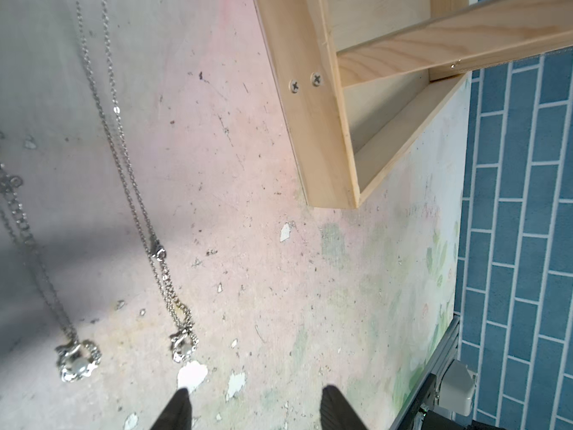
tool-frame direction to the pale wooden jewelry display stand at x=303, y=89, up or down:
up
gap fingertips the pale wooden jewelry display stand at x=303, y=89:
5.7 inches
